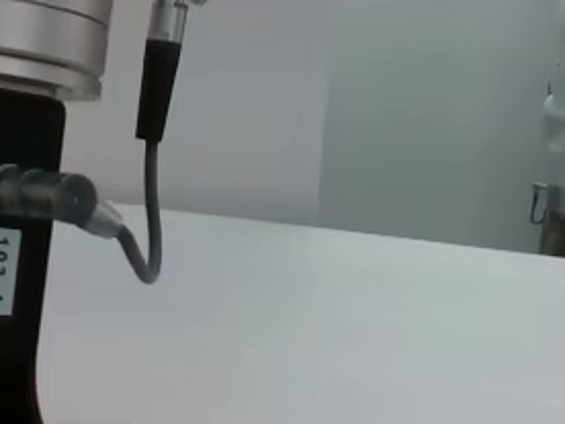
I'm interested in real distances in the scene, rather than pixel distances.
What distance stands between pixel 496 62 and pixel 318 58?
180.1cm

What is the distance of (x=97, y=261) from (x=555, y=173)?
183.1 cm

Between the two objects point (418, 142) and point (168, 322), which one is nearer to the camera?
point (168, 322)

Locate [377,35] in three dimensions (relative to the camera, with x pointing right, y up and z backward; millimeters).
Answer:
(193, 358, -2553)

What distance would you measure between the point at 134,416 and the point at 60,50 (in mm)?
247

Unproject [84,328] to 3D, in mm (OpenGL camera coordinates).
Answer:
(-91, -54, -575)

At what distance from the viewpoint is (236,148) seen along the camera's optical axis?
0.82 meters

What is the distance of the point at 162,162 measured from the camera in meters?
0.83

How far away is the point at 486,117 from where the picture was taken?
257.8 centimetres

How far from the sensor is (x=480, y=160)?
8.527ft

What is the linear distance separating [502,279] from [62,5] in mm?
488

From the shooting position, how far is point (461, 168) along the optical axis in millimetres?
2605

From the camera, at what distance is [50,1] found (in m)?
0.26

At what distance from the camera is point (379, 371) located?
0.56 meters

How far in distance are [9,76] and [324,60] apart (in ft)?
1.83

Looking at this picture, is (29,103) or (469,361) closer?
(29,103)

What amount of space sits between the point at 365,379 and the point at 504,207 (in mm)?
2109

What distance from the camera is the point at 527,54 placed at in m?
2.54

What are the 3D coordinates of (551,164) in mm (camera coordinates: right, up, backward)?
(496, 91, -2412)

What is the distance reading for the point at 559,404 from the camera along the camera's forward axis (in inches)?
21.46

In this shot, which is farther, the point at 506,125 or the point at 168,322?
the point at 506,125

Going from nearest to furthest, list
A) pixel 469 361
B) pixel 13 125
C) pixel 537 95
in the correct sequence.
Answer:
pixel 13 125 < pixel 469 361 < pixel 537 95

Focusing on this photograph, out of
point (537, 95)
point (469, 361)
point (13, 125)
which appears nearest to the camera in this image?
point (13, 125)
